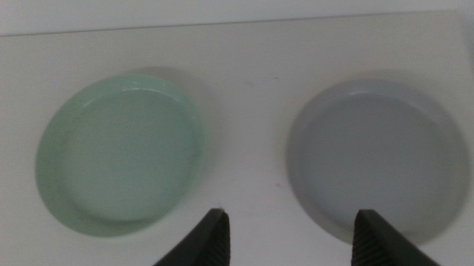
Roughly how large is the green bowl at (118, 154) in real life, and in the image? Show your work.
Real span ≈ 19.1 cm
Edge pixels: (56, 218), (183, 92)
Apparent span = √((183 - 56)² + (218 - 92)²) = 179 px
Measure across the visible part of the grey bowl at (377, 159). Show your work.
Real span ≈ 19.1 cm
Edge pixels: (286, 158), (469, 163)
Apparent span = √((469 - 286)² + (163 - 158)²) = 183 px
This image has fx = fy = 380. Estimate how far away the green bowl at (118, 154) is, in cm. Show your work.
Distance from the camera = focal length · real span / apparent span = 380 · 19.1 / 179 = 40.5 cm
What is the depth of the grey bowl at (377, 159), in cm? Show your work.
Distance from the camera = focal length · real span / apparent span = 380 · 19.1 / 183 = 39.7 cm
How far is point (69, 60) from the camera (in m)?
0.483
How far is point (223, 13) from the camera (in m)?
0.486
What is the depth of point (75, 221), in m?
0.408
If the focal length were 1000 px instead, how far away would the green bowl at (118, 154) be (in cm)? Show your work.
Distance from the camera = focal length · real span / apparent span = 1000 · 19.1 / 179 = 106.7 cm
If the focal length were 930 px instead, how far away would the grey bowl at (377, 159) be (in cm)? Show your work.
Distance from the camera = focal length · real span / apparent span = 930 · 19.1 / 183 = 97.1 cm
